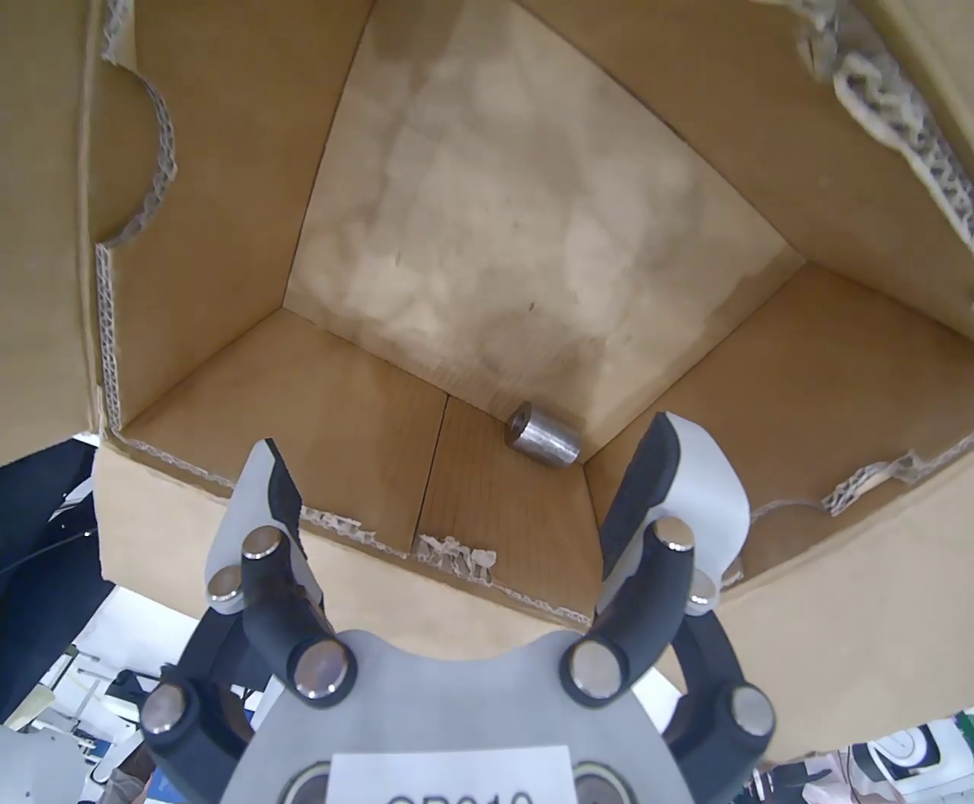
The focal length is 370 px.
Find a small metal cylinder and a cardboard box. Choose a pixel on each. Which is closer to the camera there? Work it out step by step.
Small metal cylinder: pixel (542, 445), depth ≈ 28.4 cm
Cardboard box: pixel (214, 189), depth ≈ 14.2 cm
Compare the depths: 14.2 < 28.4
Closer: cardboard box
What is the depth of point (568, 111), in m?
0.19
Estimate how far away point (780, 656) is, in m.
0.19
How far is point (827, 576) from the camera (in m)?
0.16
